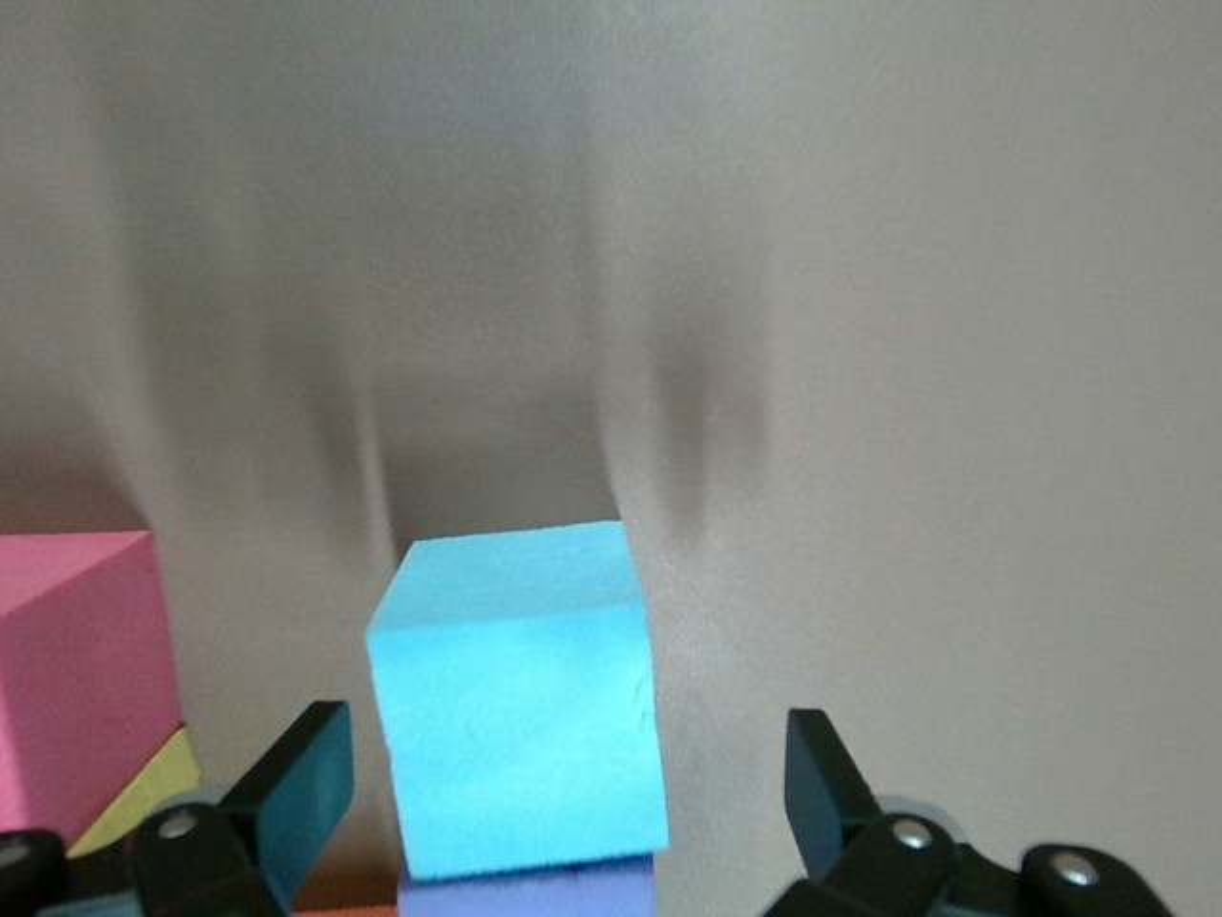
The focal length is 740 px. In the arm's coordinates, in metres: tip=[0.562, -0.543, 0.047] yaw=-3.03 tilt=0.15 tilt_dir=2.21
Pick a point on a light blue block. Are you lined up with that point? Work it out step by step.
Light blue block: pixel (516, 696)
Going straight down, the gripper lands at: (570, 746)
Error right in the image ≈ -0.010 m
Error up in the image ≈ 0.022 m
Image right, in the arm's axes = (cos(yaw), sin(yaw)) = (cos(-3.03), sin(-3.03)) = (-0.994, -0.111)
Image up, in the arm's axes = (-sin(yaw), cos(yaw)) = (0.111, -0.994)
Move = error right × image right + error up × image up = -0.010 × (-0.994, -0.111) + 0.022 × (0.111, -0.994) = (0.012, -0.021) m
New position = tip + move = (0.562, -0.543) + (0.012, -0.021) = (0.574, -0.564) m
Length of the move = √(0.012² + (-0.021)²) = 0.024 m
Lined up (within 0.02 m)? 0.024 ≥ 0.02, so no
